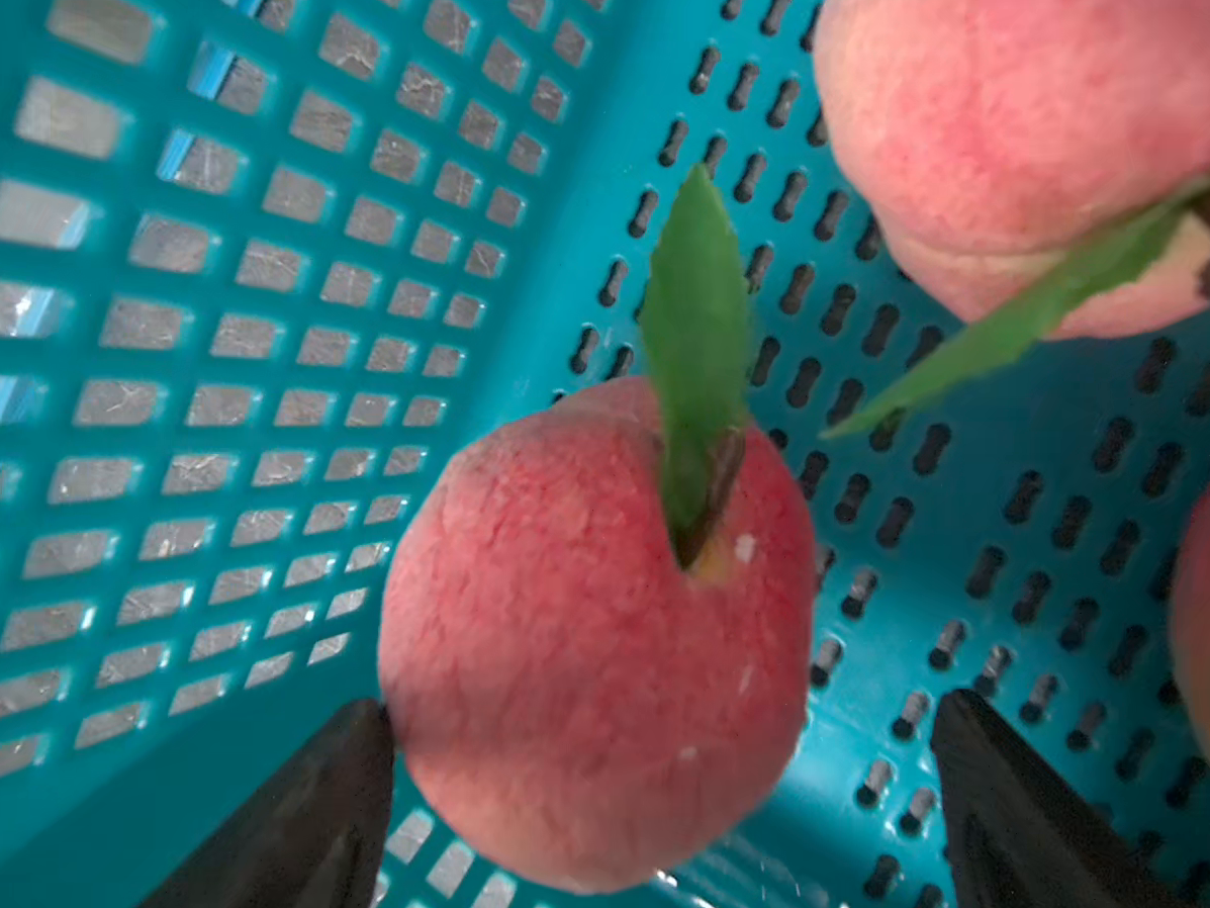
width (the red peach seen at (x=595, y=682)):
6 cm
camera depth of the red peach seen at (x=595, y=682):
8 cm
